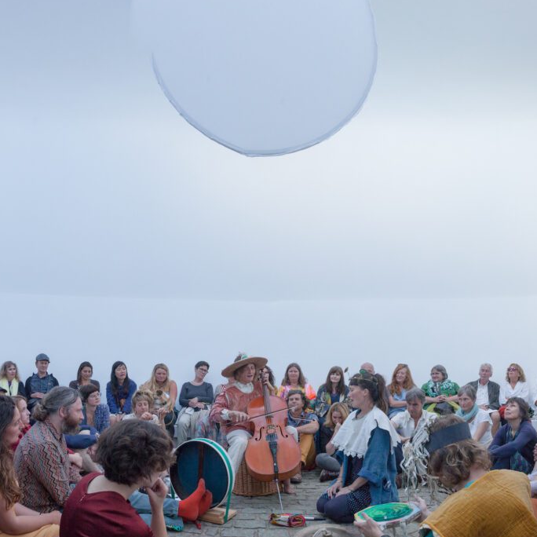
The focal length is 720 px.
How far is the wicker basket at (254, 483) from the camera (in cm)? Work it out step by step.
Opposite edges: (234, 485), (277, 485)
Real size ≈ 32.1 cm
Size in pixels = 277 - 234 = 43 px
Distance = focal length · real size / size in pixels = 720 · 32.1 / 43 = 537.5 cm
